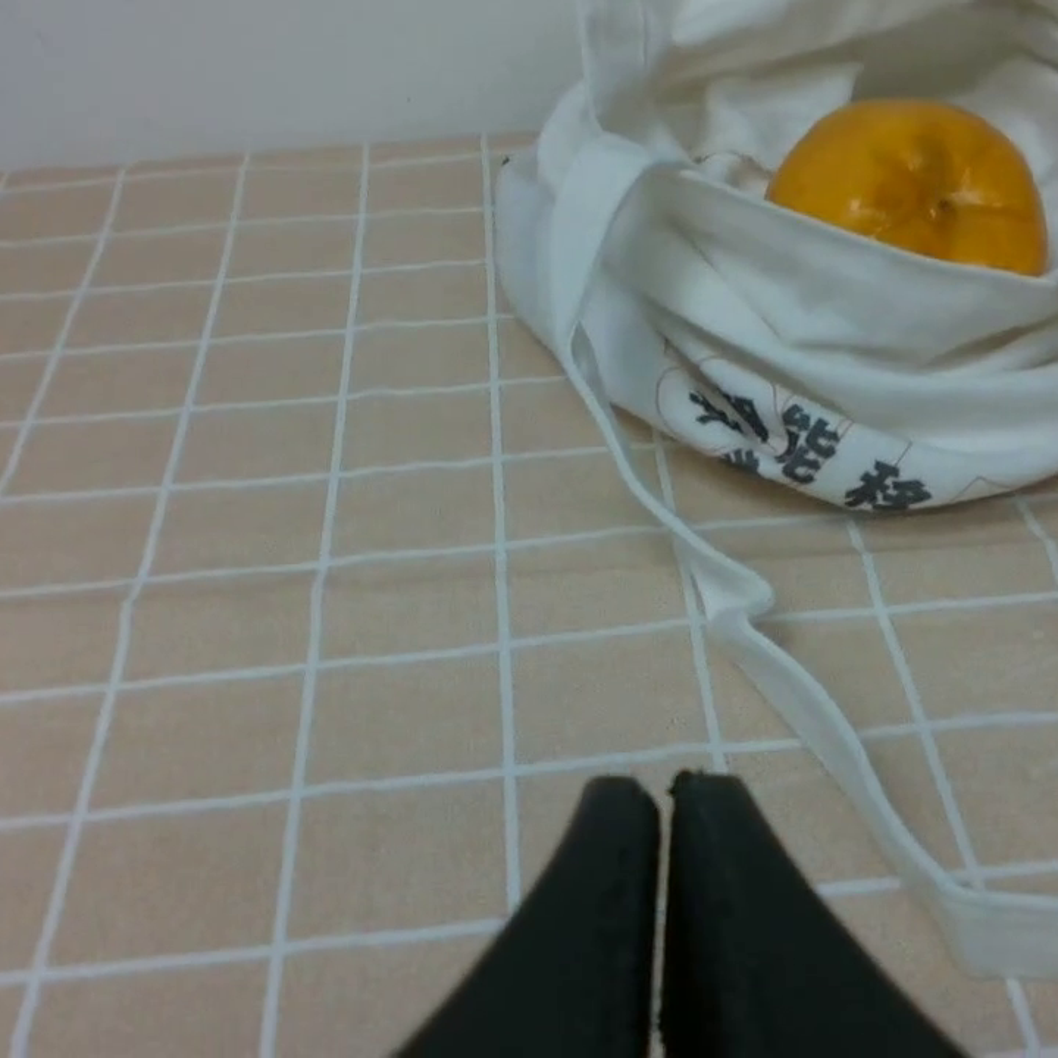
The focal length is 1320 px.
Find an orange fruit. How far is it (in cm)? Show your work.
Pixel: (908, 185)
Edge pixels: (805, 137), (1043, 216)
Span in the image = sqrt((1043 - 805)^2 + (216 - 137)^2) = 251 px
Actual span: about 6.8 cm
Distance from the camera = focal length * actual span / span in the image = 1320 * 6.8 / 251 = 35.8 cm
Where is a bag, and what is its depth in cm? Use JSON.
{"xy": [866, 369], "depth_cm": 33.4}
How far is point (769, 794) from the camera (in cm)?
29.4
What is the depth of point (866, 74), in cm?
42.3
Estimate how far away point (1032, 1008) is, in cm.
25.4
